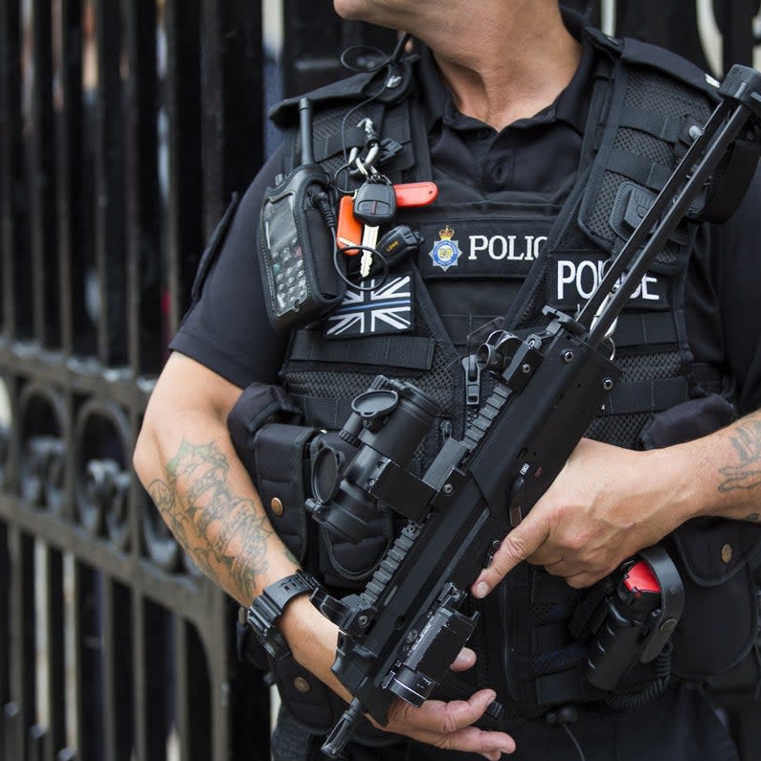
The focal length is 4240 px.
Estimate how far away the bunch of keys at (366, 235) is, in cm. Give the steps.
Endpoints: (437, 185), (359, 270)
Actual size ≈ 9.8 cm
Size in pixels = √((437 − 359)² + (270 − 185)²) = 115 px
Depth = focal length × actual size ÷ size in pixels = 4240 × 9.8 ÷ 115 = 361.3 cm
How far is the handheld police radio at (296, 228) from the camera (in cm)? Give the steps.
Endpoints: (299, 101), (327, 314)
Actual size ≈ 18.2 cm
Size in pixels = √((327 − 299)² + (314 − 101)²) = 215 px
Depth = focal length × actual size ÷ size in pixels = 4240 × 18.2 ÷ 215 = 358.9 cm
